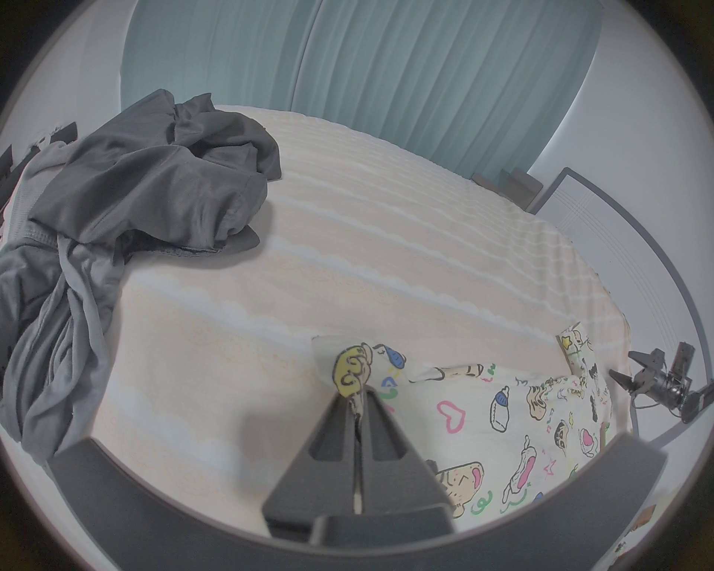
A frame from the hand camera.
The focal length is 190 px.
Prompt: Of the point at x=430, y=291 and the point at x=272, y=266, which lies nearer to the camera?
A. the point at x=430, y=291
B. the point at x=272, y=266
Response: B

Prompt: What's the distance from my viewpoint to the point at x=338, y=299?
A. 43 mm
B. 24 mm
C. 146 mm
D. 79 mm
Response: C

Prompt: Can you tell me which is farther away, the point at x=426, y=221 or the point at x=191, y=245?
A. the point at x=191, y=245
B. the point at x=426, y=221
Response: B

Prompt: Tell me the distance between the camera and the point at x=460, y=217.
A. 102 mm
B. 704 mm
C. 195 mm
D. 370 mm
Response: D

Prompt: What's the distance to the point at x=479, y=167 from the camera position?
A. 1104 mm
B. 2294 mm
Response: A

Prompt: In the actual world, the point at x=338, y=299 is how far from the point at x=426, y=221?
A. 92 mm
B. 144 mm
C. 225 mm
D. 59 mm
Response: C

